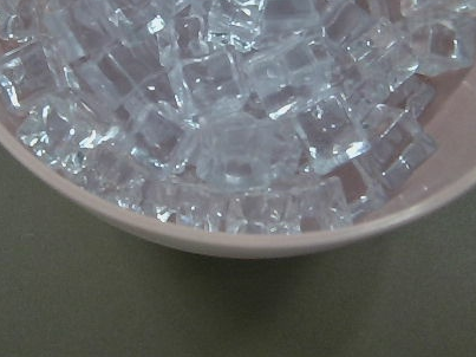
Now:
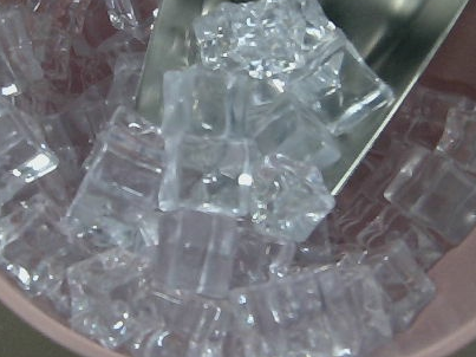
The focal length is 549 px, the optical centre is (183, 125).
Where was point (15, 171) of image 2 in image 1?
moved
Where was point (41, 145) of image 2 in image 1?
moved
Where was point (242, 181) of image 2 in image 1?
moved
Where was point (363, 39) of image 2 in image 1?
moved
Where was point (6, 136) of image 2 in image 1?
moved
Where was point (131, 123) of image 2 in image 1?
moved
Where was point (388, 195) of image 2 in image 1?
moved
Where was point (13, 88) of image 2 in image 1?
moved
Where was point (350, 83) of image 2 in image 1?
moved
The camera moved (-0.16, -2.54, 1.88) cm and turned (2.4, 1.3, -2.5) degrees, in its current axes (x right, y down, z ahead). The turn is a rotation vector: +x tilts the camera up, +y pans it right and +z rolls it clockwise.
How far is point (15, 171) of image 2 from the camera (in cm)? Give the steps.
In image 1: it moved, so can't triangulate
Estimated depth: about 17.2 cm
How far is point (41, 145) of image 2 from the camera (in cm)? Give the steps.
In image 1: it moved, so can't triangulate
Estimated depth: about 18.0 cm
